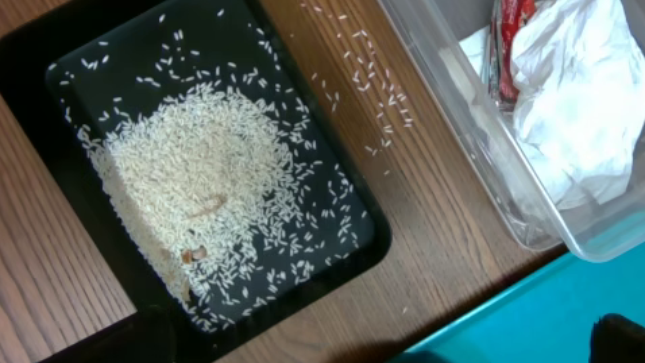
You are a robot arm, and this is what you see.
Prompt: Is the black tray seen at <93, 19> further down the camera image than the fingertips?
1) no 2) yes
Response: 1)

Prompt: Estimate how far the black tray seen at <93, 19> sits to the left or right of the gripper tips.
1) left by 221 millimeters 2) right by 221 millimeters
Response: 1)

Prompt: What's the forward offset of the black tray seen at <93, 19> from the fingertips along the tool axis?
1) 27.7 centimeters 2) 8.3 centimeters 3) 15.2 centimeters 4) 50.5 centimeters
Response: 1)

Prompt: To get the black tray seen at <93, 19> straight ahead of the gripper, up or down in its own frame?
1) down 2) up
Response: 2)

